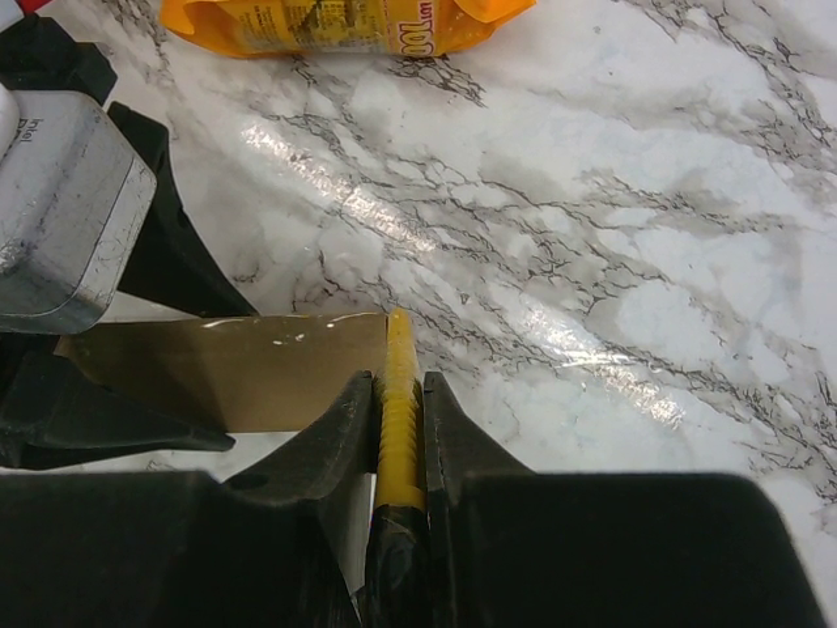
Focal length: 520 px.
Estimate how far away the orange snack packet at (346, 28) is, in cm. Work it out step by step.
True span ≈ 17.9 cm
Opposite edges: (170, 28), (495, 28)
Span in the image = 495 - 170 = 325 px
Depth = focal length * true span / span in the image = 520 * 17.9 / 325 = 28.6 cm
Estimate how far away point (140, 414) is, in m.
0.18
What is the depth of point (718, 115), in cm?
30.4
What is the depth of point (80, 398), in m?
0.15
